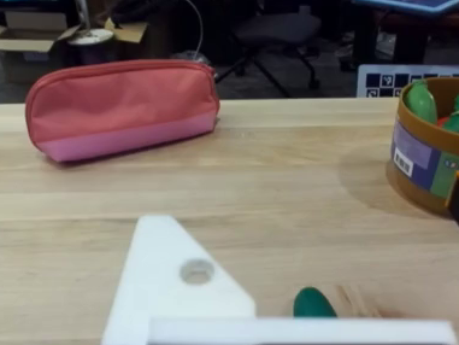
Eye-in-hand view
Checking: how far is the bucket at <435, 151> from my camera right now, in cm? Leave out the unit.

40.5

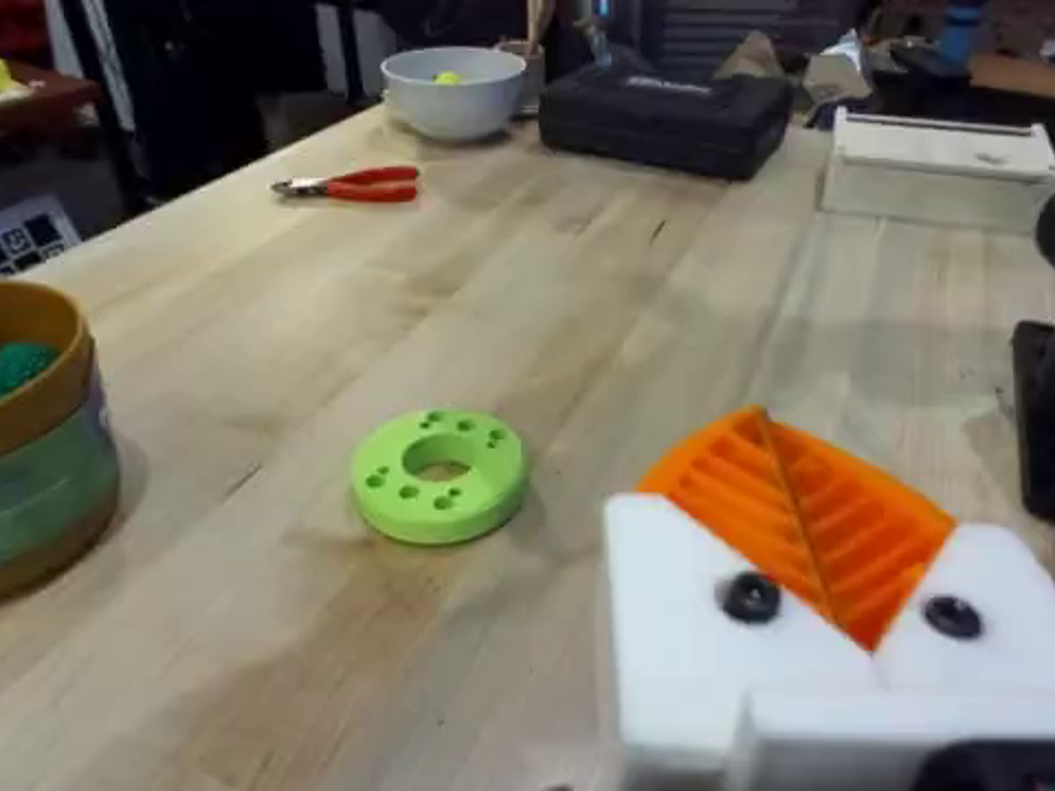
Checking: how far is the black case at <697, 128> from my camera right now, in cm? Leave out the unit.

76.1

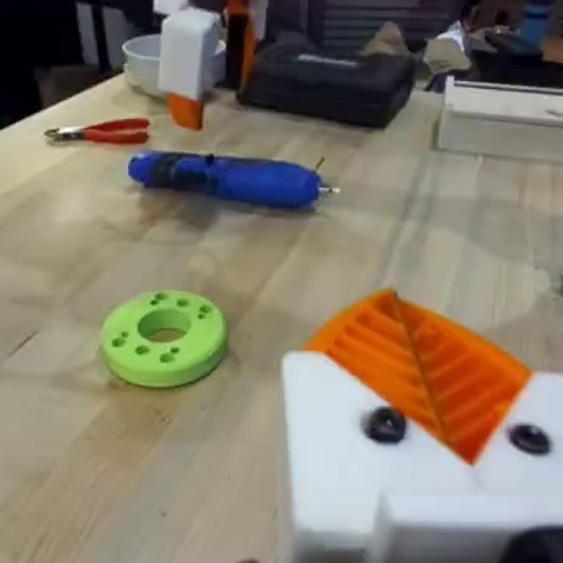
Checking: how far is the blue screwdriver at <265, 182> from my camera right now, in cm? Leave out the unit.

56.9

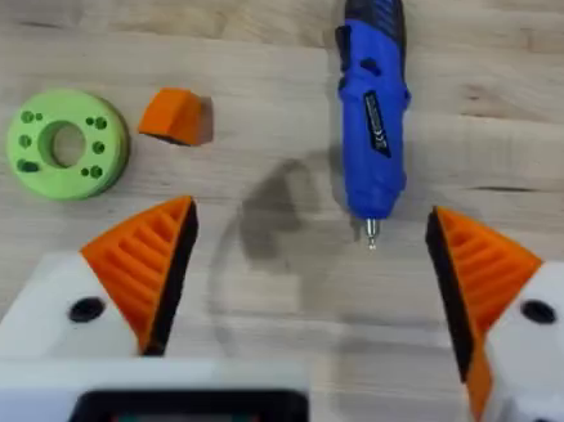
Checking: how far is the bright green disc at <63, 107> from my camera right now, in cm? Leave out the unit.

36.8

